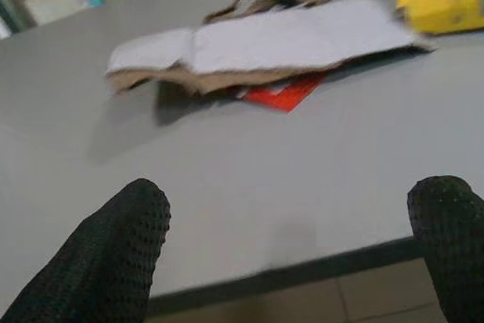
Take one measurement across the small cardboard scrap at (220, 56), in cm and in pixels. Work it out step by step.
Physical size ~ 22.0 cm
Endpoints: (108, 79), (397, 21)
Apparent size = sqrt((397 - 108)**2 + (79 - 21)**2) = 295 px
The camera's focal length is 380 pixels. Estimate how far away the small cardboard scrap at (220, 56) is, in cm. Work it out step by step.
Distance from the camera = focal length * physical size / apparent size = 380 * 22.0 / 295 = 28.3 cm
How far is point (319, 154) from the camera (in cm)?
21.1
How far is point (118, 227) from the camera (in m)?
0.07
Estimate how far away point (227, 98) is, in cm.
28.9
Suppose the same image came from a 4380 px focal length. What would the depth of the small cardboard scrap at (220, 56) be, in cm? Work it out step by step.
Distance from the camera = focal length * physical size / apparent size = 4380 * 22.0 / 295 = 326.6 cm
